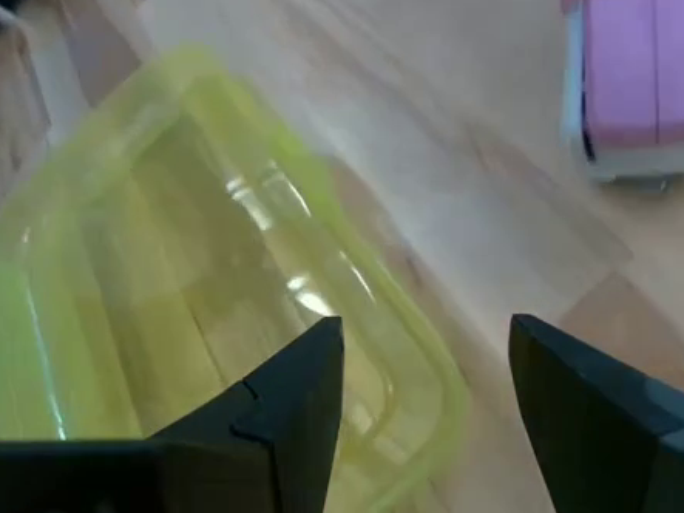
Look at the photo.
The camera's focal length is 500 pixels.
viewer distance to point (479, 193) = 5.8 inches
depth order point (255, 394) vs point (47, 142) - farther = Point (47, 142)
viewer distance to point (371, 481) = 5.8 inches
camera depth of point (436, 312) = 5.8 inches
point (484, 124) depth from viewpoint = 6.0 inches
